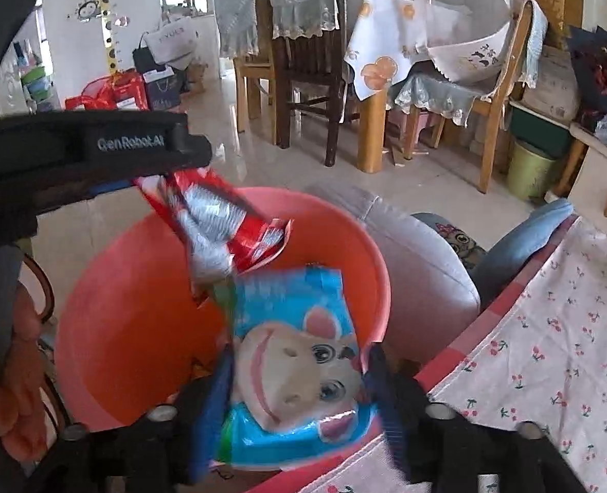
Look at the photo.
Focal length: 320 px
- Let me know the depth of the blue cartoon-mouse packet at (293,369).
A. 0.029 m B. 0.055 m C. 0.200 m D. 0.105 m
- D
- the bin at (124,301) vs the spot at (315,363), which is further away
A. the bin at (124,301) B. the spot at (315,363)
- A
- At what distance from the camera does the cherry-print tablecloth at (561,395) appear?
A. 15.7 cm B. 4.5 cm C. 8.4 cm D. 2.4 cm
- A
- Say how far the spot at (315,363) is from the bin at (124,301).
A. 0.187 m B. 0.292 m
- A
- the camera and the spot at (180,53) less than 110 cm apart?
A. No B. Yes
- A
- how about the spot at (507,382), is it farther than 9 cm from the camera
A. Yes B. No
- A
